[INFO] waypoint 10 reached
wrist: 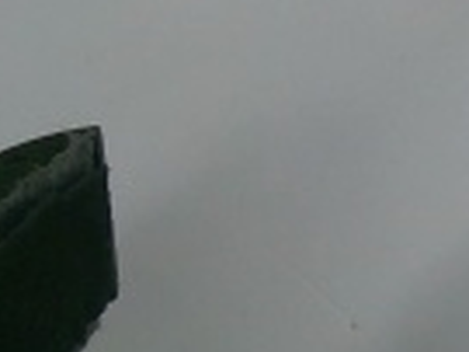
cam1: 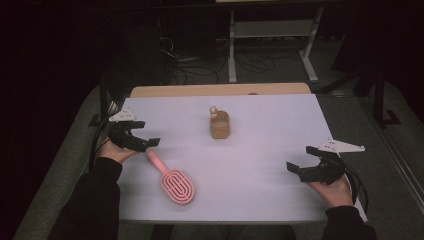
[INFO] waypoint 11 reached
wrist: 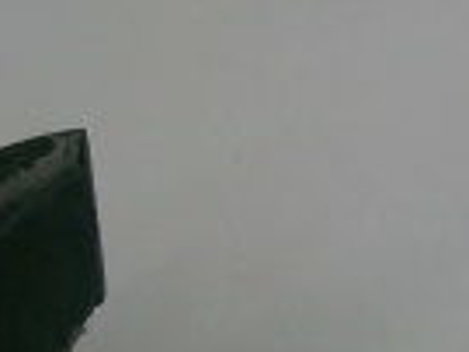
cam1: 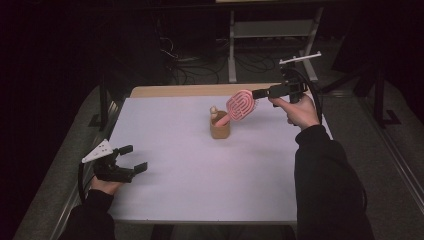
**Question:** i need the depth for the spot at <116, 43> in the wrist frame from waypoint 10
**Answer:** about 0.257 m

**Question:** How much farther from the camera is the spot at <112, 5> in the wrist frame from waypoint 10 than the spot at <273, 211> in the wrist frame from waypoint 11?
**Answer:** 0.061 m

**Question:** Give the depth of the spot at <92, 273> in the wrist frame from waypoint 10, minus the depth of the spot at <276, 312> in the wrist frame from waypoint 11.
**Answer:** -0.094 m

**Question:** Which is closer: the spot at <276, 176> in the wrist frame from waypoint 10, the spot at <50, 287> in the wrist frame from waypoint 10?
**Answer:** the spot at <50, 287> in the wrist frame from waypoint 10

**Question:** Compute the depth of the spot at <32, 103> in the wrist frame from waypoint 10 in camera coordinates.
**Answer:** about 0.249 m

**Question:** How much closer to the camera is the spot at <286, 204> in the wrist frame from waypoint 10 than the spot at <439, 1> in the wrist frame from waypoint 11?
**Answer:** 0.061 m

